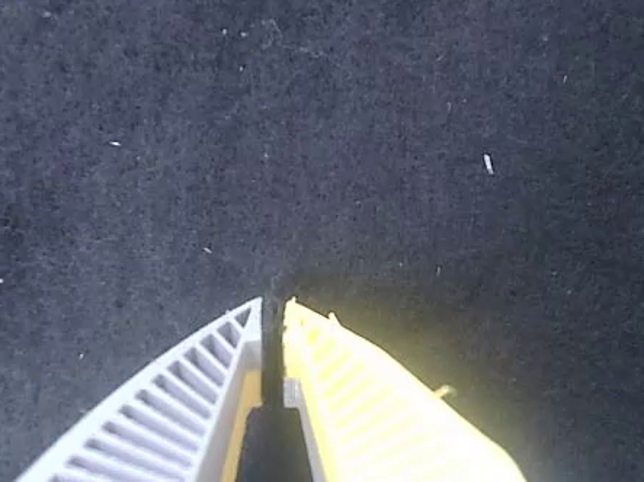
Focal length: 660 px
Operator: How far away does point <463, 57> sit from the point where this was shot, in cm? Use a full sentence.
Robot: Seen from the camera, point <463, 57> lies at a depth of 13.9 cm.
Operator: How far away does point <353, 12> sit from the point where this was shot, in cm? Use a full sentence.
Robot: Seen from the camera, point <353, 12> lies at a depth of 14.0 cm.
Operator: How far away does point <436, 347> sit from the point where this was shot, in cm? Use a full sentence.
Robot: Seen from the camera, point <436, 347> lies at a depth of 13.7 cm.
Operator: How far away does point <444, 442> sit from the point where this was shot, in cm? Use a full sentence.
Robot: Seen from the camera, point <444, 442> lies at a depth of 8.8 cm.
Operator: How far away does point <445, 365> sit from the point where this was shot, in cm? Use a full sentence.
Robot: Seen from the camera, point <445, 365> lies at a depth of 13.7 cm.
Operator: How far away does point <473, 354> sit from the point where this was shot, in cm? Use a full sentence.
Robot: Seen from the camera, point <473, 354> lies at a depth of 13.7 cm.
